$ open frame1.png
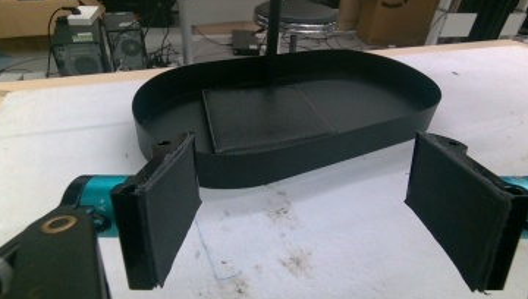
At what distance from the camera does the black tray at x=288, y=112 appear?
Roughly 306 mm.

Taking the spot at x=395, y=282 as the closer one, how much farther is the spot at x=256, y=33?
Roughly 2127 mm.

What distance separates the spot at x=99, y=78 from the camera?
Roughly 377 mm.

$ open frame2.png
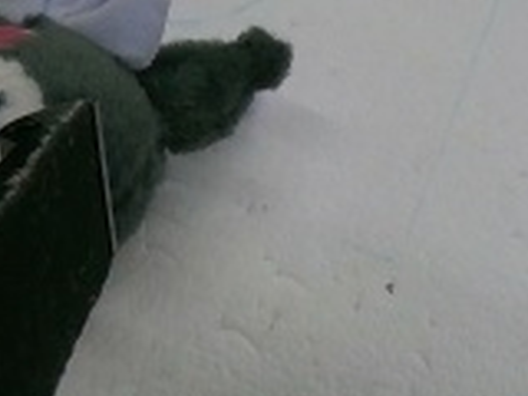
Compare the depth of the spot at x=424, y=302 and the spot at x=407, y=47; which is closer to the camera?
The spot at x=424, y=302.

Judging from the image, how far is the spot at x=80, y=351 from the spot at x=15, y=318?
Roughly 88 mm.

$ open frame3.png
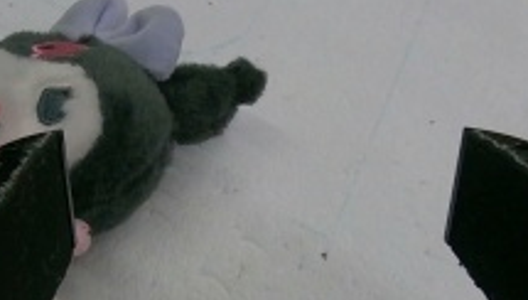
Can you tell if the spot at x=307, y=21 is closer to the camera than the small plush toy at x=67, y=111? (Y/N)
N.

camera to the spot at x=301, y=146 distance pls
Roughly 211 mm.

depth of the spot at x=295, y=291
Roughly 169 mm.

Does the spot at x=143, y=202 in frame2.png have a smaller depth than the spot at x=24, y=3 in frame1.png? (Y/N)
Y.

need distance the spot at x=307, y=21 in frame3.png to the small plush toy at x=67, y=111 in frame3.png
Roughly 159 mm.

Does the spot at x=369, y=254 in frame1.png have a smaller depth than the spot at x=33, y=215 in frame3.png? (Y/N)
N.

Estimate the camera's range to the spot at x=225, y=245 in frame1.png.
Roughly 187 mm.

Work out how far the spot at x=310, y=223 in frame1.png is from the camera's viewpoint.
Roughly 202 mm.

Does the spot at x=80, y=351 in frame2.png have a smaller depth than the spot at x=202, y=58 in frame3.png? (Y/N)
Y.

